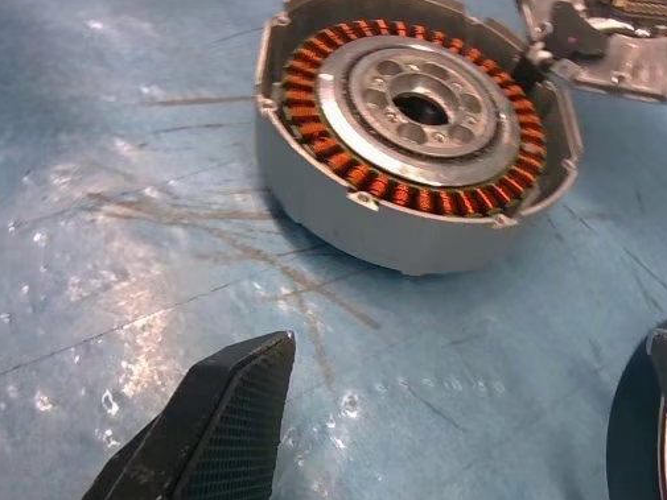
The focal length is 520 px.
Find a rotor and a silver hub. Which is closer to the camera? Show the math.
Rotor: pixel (658, 496), depth: about 10.6 cm
Silver hub: pixel (416, 107), depth: about 15.4 cm
Depths: 10.6 < 15.4
Closer to the camera: rotor
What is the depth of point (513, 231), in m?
0.138
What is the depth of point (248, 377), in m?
0.079
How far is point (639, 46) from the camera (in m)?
0.155
